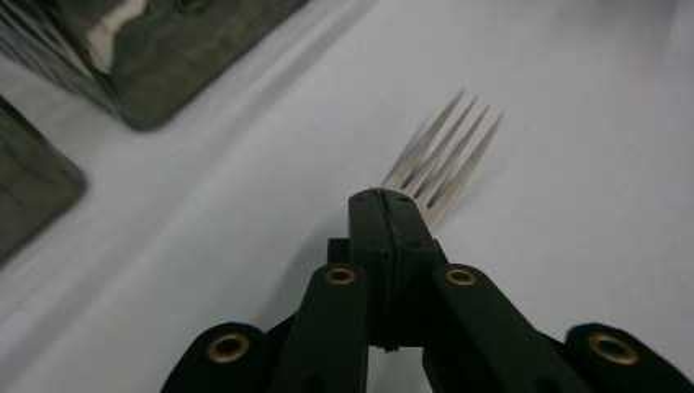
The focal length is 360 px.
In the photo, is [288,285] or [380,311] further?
[288,285]

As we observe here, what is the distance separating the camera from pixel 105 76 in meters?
0.117

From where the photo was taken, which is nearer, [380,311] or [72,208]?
[380,311]

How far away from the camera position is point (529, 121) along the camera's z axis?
15.1cm

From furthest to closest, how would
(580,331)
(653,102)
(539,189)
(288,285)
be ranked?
1. (653,102)
2. (539,189)
3. (288,285)
4. (580,331)

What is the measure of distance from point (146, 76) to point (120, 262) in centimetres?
6.6

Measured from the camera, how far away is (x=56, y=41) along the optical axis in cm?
11.2

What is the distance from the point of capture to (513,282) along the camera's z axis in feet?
0.381

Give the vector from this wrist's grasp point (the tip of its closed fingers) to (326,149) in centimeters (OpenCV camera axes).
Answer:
(-1.8, -2.6, 2.7)

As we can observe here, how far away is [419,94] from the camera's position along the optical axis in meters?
0.157

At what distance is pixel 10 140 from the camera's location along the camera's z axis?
0.322 feet

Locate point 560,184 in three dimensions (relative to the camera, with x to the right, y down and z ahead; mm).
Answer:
(82, -5, 136)

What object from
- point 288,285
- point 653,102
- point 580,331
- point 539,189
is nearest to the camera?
point 580,331

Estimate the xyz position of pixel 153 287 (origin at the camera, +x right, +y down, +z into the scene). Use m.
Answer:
(-0.061, 0.029, 0.112)

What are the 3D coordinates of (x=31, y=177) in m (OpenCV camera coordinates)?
(-0.096, -0.006, 0.108)

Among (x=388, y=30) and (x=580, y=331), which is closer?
(x=580, y=331)

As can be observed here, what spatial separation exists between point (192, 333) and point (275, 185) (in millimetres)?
55

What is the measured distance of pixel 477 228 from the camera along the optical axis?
0.125 m

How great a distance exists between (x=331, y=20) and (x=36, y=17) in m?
0.119

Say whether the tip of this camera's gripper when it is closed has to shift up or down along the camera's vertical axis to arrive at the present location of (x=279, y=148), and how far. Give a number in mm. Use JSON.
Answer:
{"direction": "up", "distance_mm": 27}

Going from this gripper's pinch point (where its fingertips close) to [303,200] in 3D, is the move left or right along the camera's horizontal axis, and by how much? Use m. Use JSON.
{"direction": "left", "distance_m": 0.025}

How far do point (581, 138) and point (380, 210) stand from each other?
109 mm

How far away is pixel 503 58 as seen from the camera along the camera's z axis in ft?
0.561

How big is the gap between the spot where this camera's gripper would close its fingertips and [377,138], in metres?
0.044

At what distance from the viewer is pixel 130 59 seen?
0.118 m

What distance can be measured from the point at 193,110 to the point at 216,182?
0.126ft

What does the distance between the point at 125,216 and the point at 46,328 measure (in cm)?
3.9
